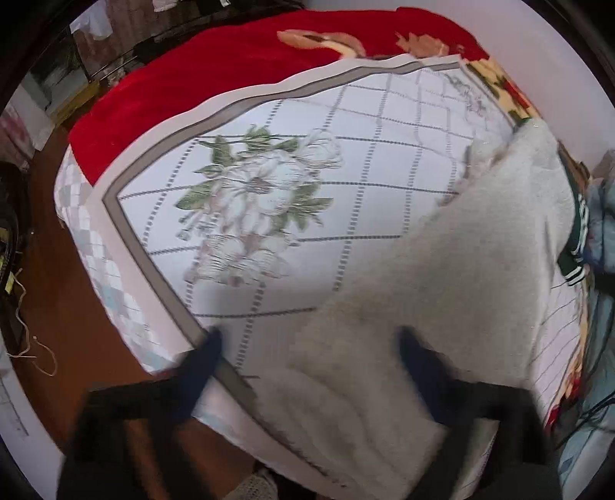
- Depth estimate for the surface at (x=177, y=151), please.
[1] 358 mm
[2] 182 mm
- 2
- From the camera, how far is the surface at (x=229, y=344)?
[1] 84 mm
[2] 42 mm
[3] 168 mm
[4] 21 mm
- 3
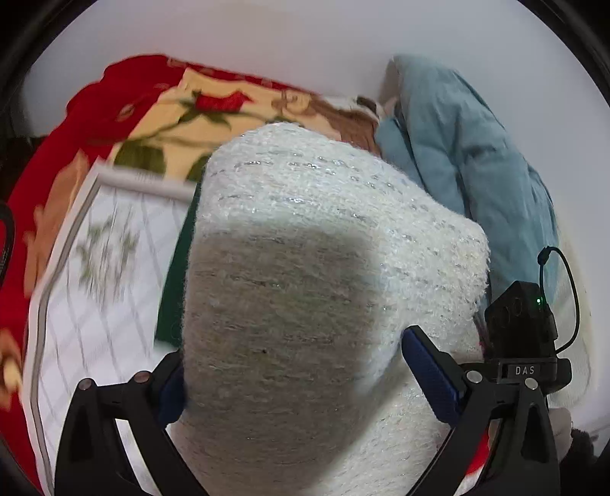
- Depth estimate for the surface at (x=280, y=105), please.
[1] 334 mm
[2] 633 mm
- 2
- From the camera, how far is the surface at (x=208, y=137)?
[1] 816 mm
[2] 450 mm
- 2
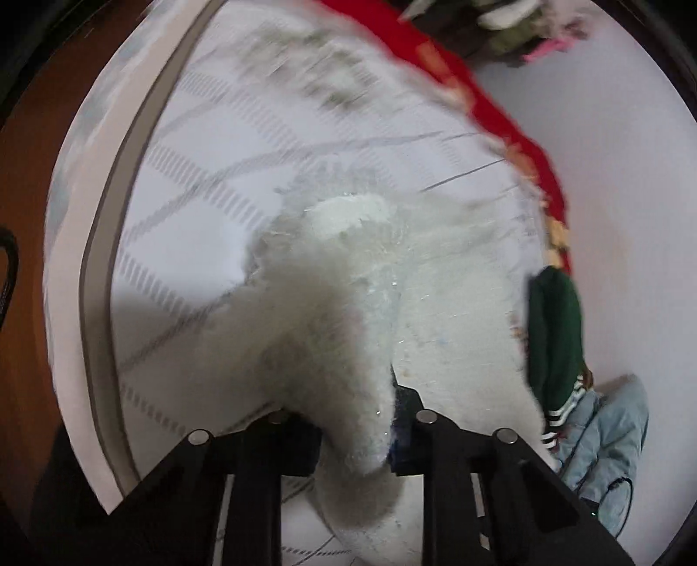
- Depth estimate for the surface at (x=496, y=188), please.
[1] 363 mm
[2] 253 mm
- 1
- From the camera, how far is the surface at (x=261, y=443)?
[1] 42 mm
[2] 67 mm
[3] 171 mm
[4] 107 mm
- 2
